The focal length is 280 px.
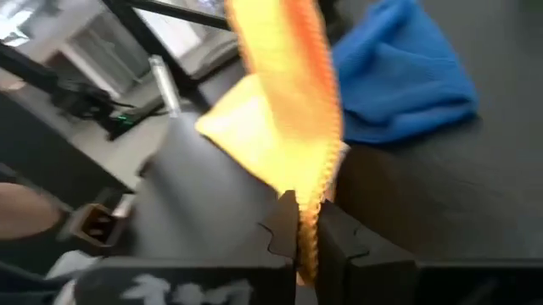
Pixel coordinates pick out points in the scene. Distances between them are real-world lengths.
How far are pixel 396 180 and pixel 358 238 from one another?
0.414 ft

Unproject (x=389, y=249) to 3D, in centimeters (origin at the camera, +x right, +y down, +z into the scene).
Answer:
(2.6, 2.1, 6.1)

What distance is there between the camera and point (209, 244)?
0.752ft

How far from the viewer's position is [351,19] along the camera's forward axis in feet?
1.381

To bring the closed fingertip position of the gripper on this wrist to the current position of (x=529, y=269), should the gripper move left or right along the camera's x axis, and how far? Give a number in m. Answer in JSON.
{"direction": "right", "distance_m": 0.022}

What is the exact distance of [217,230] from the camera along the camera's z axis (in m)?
0.237

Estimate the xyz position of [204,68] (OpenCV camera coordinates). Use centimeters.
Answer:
(-16.3, -20.9, 66.5)

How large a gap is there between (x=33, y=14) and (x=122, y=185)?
3.435 metres

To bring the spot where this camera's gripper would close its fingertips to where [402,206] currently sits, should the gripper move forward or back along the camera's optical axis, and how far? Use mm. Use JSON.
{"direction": "forward", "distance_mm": 53}

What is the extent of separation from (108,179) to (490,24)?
9.485 ft

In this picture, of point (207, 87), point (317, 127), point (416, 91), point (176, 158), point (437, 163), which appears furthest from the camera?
point (207, 87)

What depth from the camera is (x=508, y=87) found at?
0.180 metres

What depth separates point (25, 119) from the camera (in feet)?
6.916

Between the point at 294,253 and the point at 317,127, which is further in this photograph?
the point at 317,127

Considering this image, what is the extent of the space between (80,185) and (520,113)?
9.005 ft

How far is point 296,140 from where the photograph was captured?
118mm

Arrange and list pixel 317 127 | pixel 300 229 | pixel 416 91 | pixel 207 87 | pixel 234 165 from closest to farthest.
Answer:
pixel 300 229 < pixel 317 127 < pixel 416 91 < pixel 234 165 < pixel 207 87

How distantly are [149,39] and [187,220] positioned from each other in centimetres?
47.4

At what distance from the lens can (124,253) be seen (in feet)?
0.952

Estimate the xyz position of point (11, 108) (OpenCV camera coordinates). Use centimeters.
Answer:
(-197.3, -35.0, 206.0)

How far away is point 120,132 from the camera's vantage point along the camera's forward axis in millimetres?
717

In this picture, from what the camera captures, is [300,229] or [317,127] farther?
[317,127]

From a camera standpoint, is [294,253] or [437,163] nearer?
[294,253]

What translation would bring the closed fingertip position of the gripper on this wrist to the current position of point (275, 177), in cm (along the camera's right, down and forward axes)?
(-0.8, 0.2, 13.0)

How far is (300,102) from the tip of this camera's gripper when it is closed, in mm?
40

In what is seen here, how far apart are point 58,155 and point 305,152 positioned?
273.2 cm

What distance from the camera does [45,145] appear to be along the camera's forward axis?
215.7 centimetres
